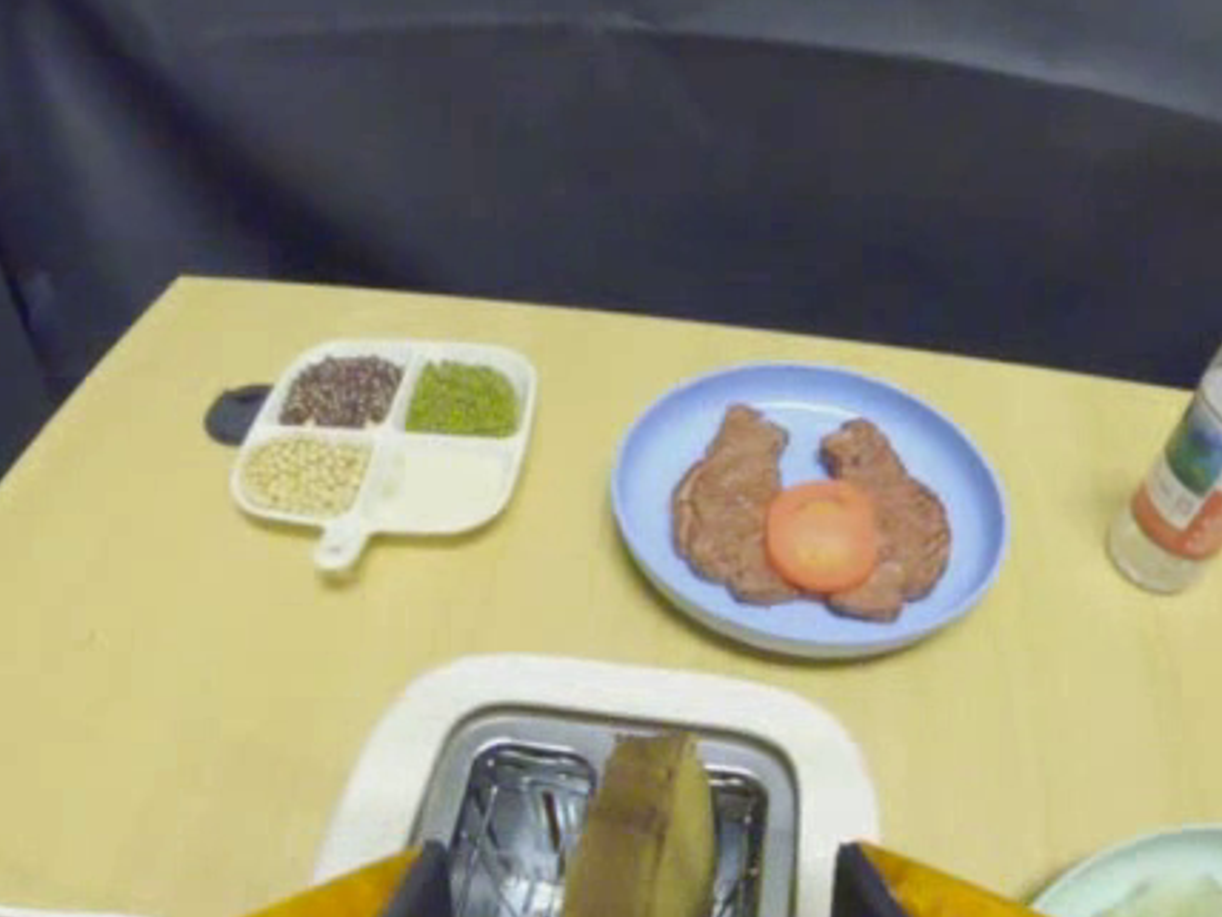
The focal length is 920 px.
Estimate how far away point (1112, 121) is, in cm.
58.7
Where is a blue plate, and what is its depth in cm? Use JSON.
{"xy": [806, 398], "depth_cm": 53.8}
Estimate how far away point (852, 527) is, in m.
0.448
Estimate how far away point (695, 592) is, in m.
0.434
